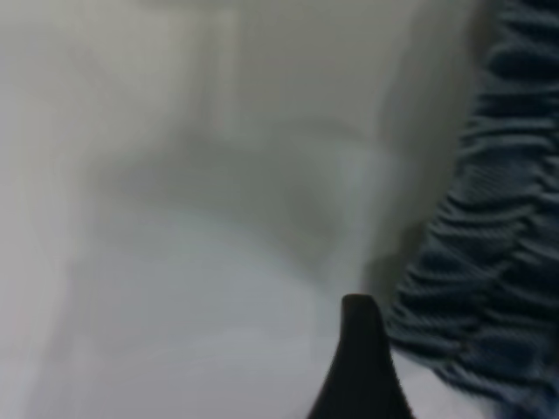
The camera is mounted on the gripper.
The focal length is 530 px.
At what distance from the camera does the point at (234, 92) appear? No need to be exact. The point at (234, 92) sits about 12 cm away.
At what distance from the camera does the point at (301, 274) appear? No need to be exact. The point at (301, 274) sits about 14 cm away.
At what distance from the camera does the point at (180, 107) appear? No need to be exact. The point at (180, 107) sits about 12 cm away.
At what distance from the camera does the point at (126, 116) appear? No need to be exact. The point at (126, 116) sits about 12 cm away.
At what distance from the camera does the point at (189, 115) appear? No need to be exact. The point at (189, 115) sits about 12 cm away.
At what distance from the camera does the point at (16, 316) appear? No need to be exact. The point at (16, 316) sits about 14 cm away.
